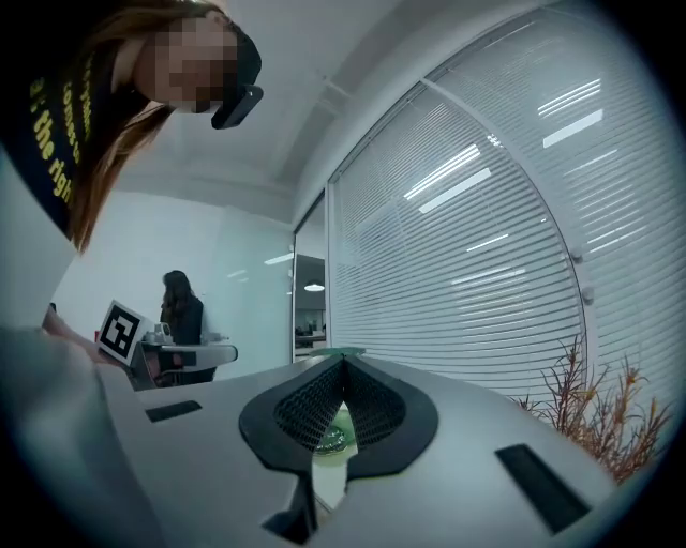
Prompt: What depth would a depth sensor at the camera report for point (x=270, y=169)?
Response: Looks like 7.3 ft.

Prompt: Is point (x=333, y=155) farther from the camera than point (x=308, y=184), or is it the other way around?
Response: The farther one is point (x=308, y=184).

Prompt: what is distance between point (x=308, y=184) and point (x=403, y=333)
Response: Approximately 6.8 ft.

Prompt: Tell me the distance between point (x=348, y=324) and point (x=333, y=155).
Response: About 5.2 ft, straight-line.

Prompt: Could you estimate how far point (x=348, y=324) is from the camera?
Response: Maybe 3.0 ft.

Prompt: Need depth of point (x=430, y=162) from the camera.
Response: About 2.0 ft from the camera.

